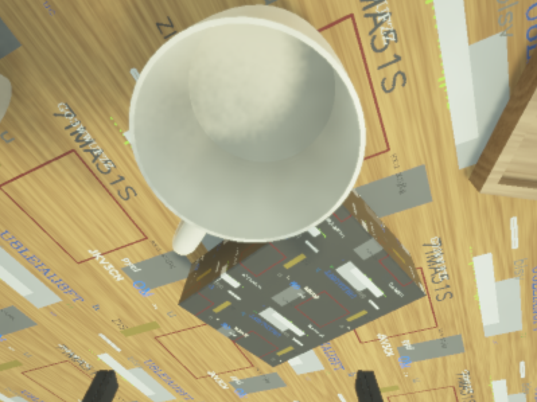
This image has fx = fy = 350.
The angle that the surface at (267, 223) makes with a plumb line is 0 degrees.
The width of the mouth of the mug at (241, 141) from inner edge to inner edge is 71mm.
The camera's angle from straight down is 33 degrees.
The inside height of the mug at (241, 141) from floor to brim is 61mm.
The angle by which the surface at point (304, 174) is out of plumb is 3 degrees.
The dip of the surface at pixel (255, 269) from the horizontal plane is 0 degrees.
